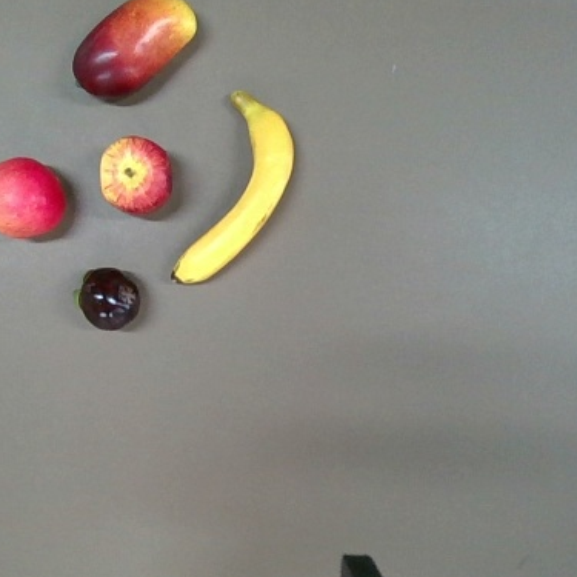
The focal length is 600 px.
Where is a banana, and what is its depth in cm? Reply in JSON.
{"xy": [236, 230], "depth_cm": 56.9}
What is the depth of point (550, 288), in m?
0.59
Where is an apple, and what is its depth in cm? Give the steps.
Position in the image: (137, 173)
Opposite edges: (136, 136), (136, 214)
Span in pixels = 214 - 136 = 78 px
Actual span: about 7.0 cm
Depth = focal length * actual span / span in pixels = 600 * 7.0 / 78 = 53.8 cm
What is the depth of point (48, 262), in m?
0.62
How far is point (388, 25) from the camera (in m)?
0.56
